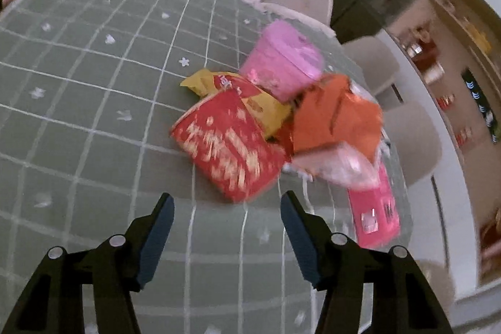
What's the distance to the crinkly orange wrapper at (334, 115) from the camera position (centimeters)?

Roughly 25.2 centimeters

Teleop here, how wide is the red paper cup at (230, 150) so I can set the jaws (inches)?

Roughly 3.3 inches

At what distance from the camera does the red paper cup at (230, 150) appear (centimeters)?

Roughly 16.8 centimeters

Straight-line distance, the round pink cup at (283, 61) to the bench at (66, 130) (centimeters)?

Roughly 22.8 centimeters

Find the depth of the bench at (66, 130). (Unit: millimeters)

Roughly 159 millimeters

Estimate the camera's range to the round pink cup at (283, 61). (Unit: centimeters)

Roughly 22.6 centimeters

